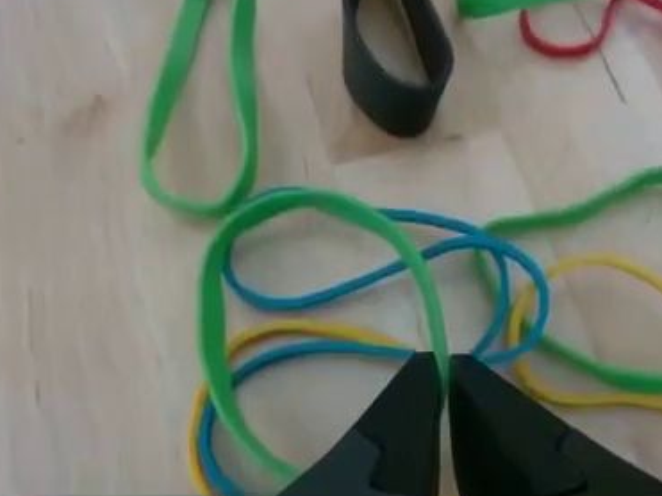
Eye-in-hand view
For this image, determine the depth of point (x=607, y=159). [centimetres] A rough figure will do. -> 14 cm
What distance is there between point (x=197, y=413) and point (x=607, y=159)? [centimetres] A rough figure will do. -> 11 cm
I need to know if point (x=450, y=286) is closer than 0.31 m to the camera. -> yes
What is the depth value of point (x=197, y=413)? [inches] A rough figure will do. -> 5 in
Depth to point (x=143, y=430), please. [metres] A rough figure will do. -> 0.12 m
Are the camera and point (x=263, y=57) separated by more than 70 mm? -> yes
